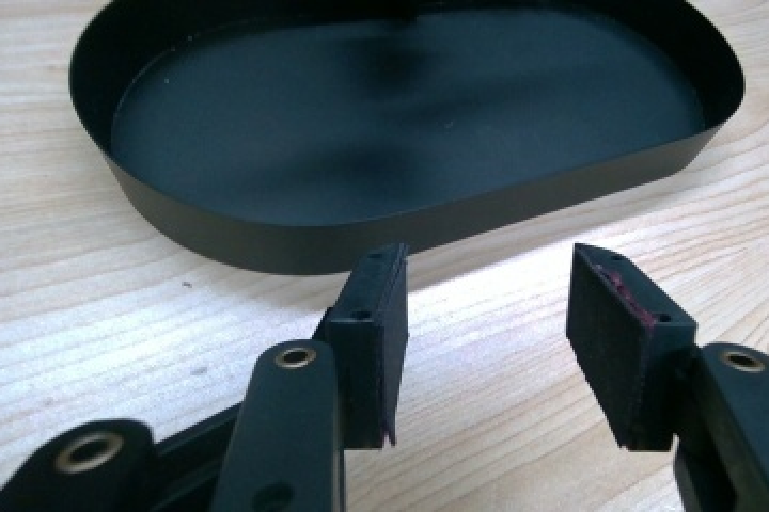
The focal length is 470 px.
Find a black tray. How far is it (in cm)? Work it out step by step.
Pixel: (317, 131)
Opposite edges: (92, 136), (710, 136)
Apparent size = 710 - 92 = 618 px
Physical size ~ 24.4 cm
Depth = focal length * physical size / apparent size = 470 * 24.4 / 618 = 18.6 cm
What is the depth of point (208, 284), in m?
0.153
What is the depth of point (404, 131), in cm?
20.6
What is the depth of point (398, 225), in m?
0.150
